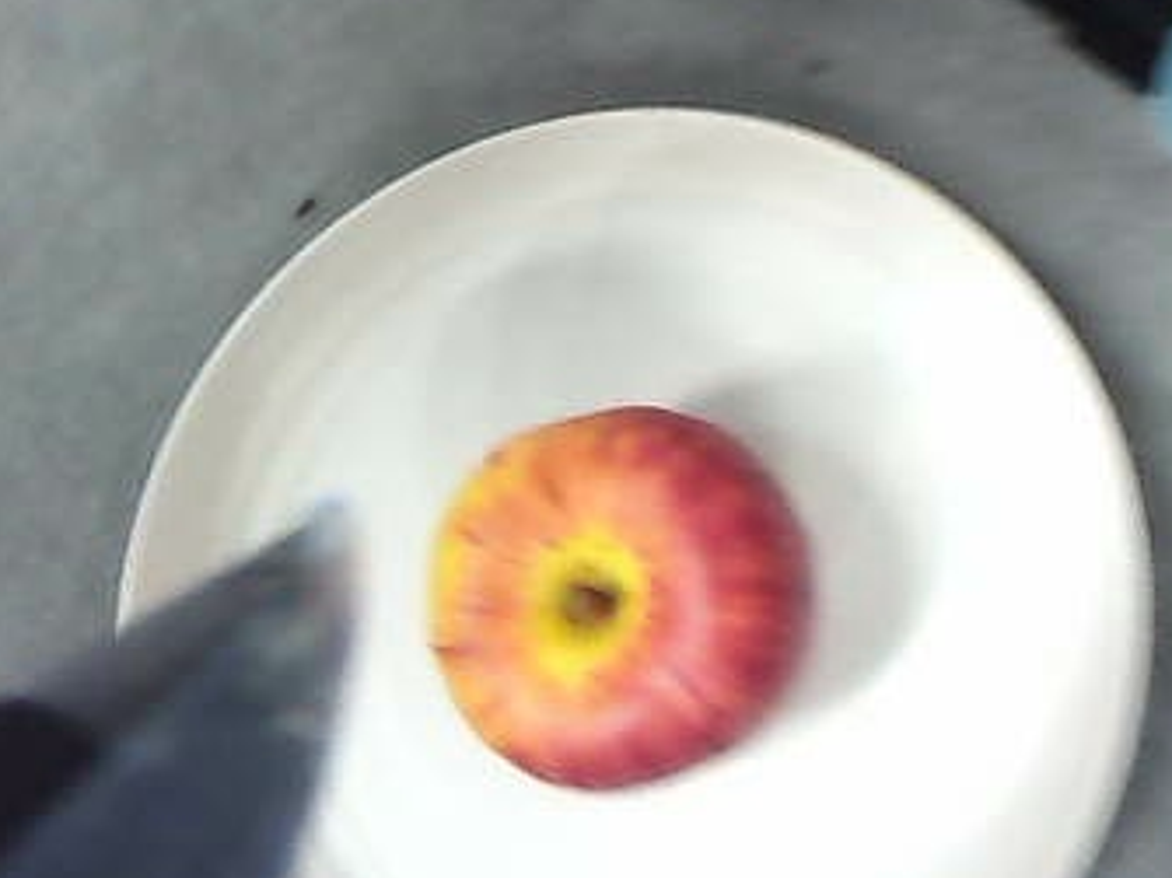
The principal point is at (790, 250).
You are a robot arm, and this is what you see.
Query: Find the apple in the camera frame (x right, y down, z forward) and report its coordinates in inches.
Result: (-1.2, 2.1, 10.5)
